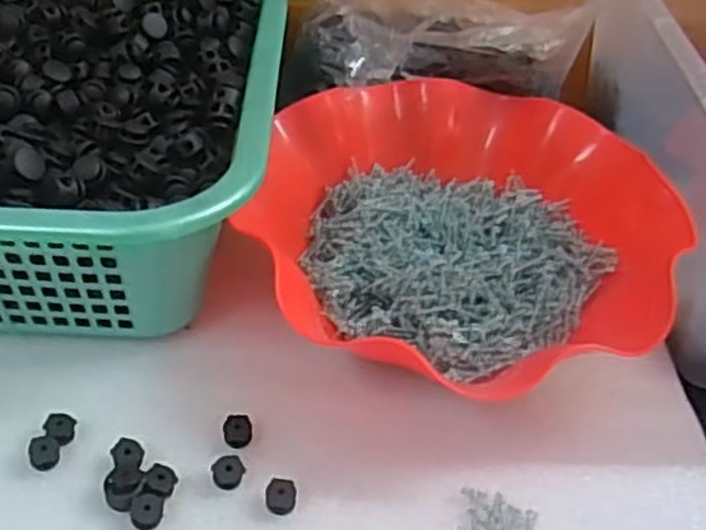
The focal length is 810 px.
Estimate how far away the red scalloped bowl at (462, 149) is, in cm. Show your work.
Edges: (228, 221), (694, 221)
Actual size ~ 24.9 cm
Size in the image = 694 - 228 = 466 px
Depth = focal length * actual size / size in the image = 810 * 24.9 / 466 = 43.3 cm
